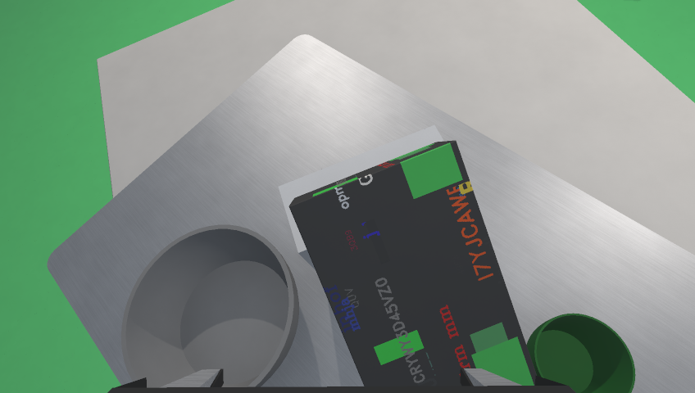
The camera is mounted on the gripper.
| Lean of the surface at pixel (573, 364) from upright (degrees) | 90 degrees |
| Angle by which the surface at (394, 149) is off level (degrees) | 0 degrees |
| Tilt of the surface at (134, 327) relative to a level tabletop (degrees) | 85 degrees |
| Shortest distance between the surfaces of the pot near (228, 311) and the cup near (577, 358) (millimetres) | 167 millimetres |
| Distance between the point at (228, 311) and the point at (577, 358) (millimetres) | 288 millimetres |
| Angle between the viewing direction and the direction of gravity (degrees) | 27 degrees |
